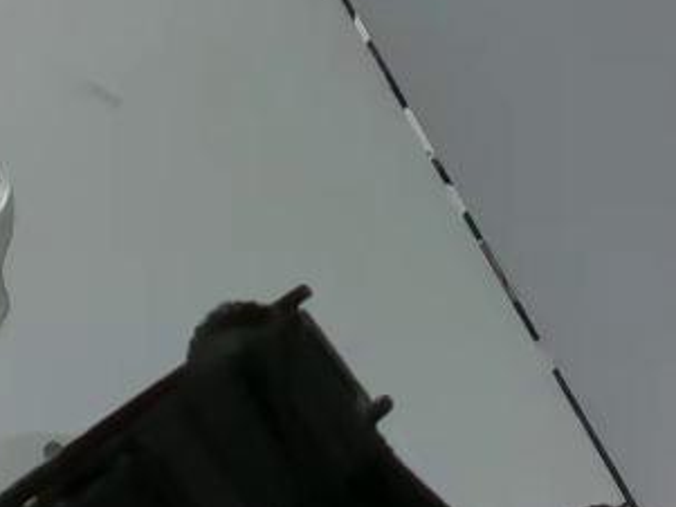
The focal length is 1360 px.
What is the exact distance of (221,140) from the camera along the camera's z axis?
2.937 ft

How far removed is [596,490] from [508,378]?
9.9 centimetres

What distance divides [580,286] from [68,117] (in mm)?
345

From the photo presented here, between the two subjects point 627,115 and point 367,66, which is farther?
point 367,66

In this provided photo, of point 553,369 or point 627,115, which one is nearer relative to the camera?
point 627,115

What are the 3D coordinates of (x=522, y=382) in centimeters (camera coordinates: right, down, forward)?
(12.6, 8.9, 94.3)

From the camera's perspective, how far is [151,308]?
0.869 metres

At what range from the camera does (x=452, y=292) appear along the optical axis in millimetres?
934

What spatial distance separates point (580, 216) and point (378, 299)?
0.488 ft

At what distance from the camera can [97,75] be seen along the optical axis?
0.874 meters

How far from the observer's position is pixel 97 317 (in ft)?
2.814

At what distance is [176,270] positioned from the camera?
87.7 centimetres

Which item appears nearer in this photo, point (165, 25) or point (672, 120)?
point (672, 120)

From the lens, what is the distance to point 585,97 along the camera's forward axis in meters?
0.803

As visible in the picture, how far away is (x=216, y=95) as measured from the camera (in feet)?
2.945

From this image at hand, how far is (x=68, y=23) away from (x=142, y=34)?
4.8 centimetres

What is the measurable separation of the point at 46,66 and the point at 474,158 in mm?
285

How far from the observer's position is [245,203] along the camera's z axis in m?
0.896

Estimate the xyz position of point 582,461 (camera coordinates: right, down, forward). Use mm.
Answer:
(168, 143, 949)

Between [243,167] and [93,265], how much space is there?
0.120 m

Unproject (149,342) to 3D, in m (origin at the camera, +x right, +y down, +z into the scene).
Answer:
(-0.121, 0.057, 0.867)
